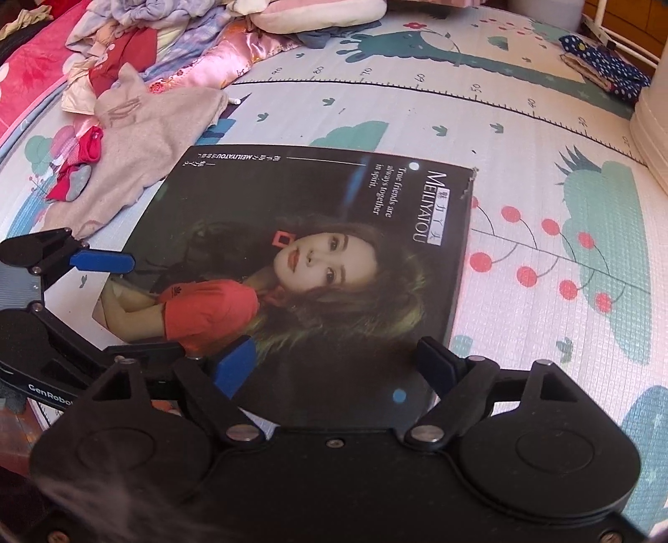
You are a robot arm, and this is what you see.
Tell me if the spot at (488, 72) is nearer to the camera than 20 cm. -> No.
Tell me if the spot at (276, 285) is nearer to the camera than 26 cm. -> Yes.
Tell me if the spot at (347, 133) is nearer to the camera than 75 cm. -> Yes.
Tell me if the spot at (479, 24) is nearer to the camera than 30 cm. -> No.
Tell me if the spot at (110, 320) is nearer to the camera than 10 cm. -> No.
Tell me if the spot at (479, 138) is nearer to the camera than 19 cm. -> No.
